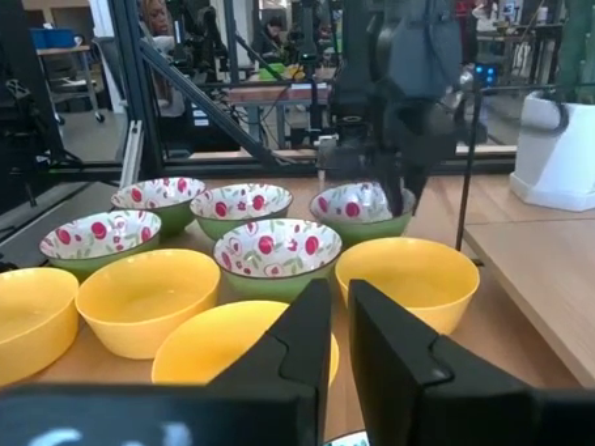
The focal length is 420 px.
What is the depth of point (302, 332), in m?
0.074
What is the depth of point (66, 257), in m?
0.451
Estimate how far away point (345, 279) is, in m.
0.386
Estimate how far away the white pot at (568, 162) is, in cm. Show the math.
True size ~ 13.8 cm
Edges: (564, 208), (583, 105)
Size in the image = sqrt((583 - 564)**2 + (208 - 105)**2) = 105 px
Distance = focal length * true size / size in the image = 420 * 13.8 / 105 = 55.2 cm
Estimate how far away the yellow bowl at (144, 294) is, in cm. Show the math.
True size ~ 11.6 cm
Edges: (98, 336), (197, 252)
Size in the image = sqrt((197 - 98)**2 + (336 - 252)**2) = 130 px
Distance = focal length * true size / size in the image = 420 * 11.6 / 130 = 37.5 cm
